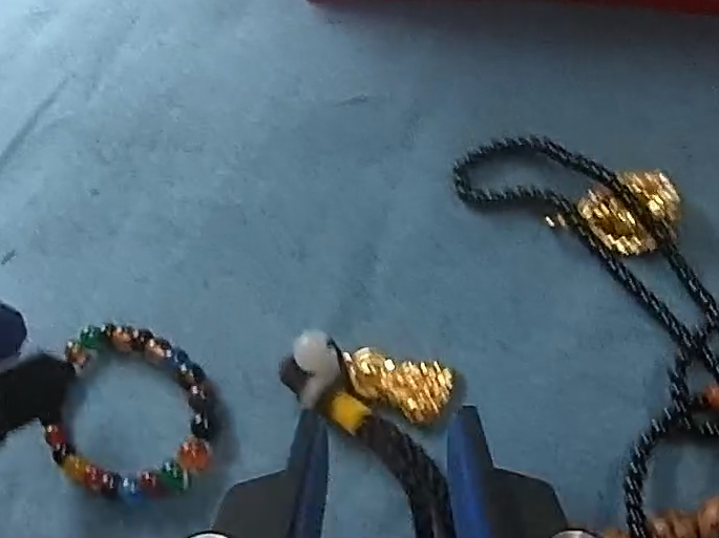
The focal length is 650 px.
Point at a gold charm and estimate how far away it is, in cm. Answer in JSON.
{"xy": [417, 387], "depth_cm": 14.8}
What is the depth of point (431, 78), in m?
0.189
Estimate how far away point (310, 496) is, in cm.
9.4
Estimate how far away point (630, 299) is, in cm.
14.2
